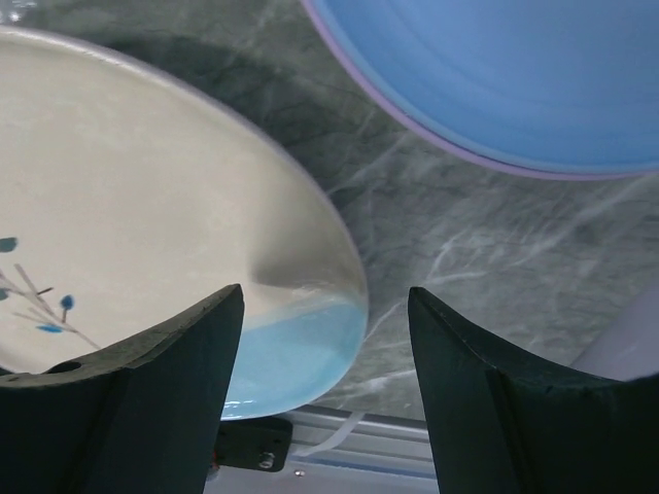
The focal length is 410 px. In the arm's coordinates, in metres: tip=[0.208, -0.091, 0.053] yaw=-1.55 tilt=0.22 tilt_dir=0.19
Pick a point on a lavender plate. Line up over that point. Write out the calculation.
Lavender plate: pixel (412, 124)
Spot straight below the gripper: (324, 280)
Error right in the picture ~ 0.028 m
Error up in the picture ~ 0.059 m
Picture right, in the arm's axes = (cos(yaw), sin(yaw)) = (cos(-1.55), sin(-1.55)) = (0.021, -1.000)
Picture up, in the arm's axes = (-sin(yaw), cos(yaw)) = (1.000, 0.021)
Move = error right * picture right + error up * picture up = 0.028 * (0.021, -1.000) + 0.059 * (1.000, 0.021) = (0.060, -0.027) m
Goal = tip + move = (0.208, -0.091) + (0.060, -0.027) = (0.268, -0.118) m
Distance to move = sqrt(0.060**2 + (-0.027)**2) = 0.066 m
Already lined up (within 0.02 m)? 0.066 >= 0.02, so no
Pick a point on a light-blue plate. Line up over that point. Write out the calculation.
Light-blue plate: pixel (516, 72)
Spot straight below the gripper: (324, 280)
Error right in the picture ~ 0.061 m
Error up in the picture ~ 0.071 m
Picture right, in the arm's axes = (cos(yaw), sin(yaw)) = (cos(-1.55), sin(-1.55)) = (0.021, -1.000)
Picture up, in the arm's axes = (-sin(yaw), cos(yaw)) = (1.000, 0.021)
Move = error right * picture right + error up * picture up = 0.061 * (0.021, -1.000) + 0.071 * (1.000, 0.021) = (0.072, -0.060) m
Goal = tip + move = (0.208, -0.091) + (0.072, -0.060) = (0.280, -0.151) m
Distance to move = sqrt(0.072**2 + (-0.060)**2) = 0.094 m
Already lined up (within 0.02 m)? 0.094 >= 0.02, so no
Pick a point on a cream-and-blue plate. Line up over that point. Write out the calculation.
Cream-and-blue plate: pixel (153, 237)
Spot straight below the gripper: (324, 280)
Error right in the picture ~ -0.064 m
Error up in the picture ~ 0.017 m
Picture right, in the arm's axes = (cos(yaw), sin(yaw)) = (cos(-1.55), sin(-1.55)) = (0.021, -1.000)
Picture up, in the arm's axes = (-sin(yaw), cos(yaw)) = (1.000, 0.021)
Move = error right * picture right + error up * picture up = -0.064 * (0.021, -1.000) + 0.017 * (1.000, 0.021) = (0.016, 0.064) m
Goal = tip + move = (0.208, -0.091) + (0.016, 0.064) = (0.224, -0.027) m
Distance to move = sqrt(0.016**2 + 0.064**2) = 0.066 m
Already lined up (within 0.02 m)? 0.066 >= 0.02, so no
